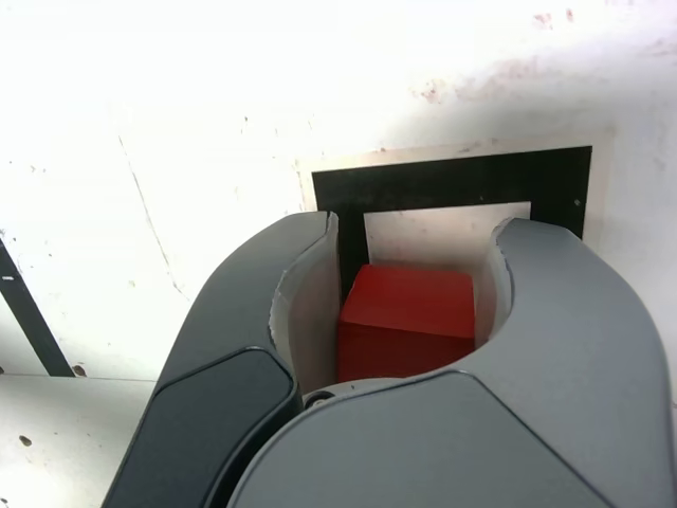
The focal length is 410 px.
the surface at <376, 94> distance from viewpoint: 0.142 m.
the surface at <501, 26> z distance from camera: 0.126 m.
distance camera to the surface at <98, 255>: 0.200 m.
